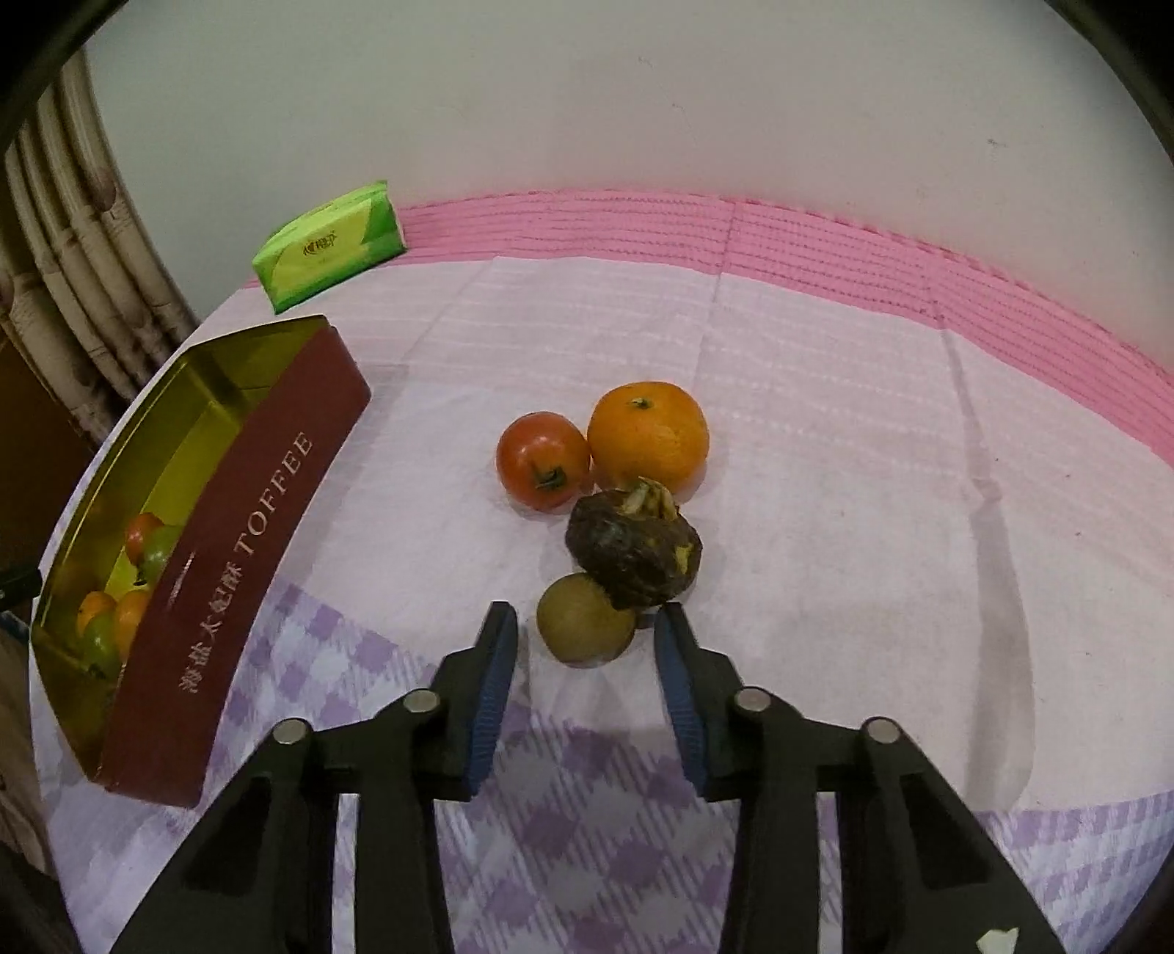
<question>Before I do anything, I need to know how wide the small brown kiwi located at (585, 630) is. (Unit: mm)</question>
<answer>Roughly 27 mm</answer>
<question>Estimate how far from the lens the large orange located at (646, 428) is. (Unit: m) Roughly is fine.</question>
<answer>Roughly 0.14 m</answer>
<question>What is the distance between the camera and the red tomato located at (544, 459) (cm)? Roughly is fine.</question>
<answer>Roughly 14 cm</answer>
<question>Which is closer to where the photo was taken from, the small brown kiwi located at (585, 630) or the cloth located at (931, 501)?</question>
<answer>The small brown kiwi</answer>
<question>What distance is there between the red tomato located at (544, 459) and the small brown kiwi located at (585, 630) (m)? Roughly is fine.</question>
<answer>Roughly 0.06 m</answer>
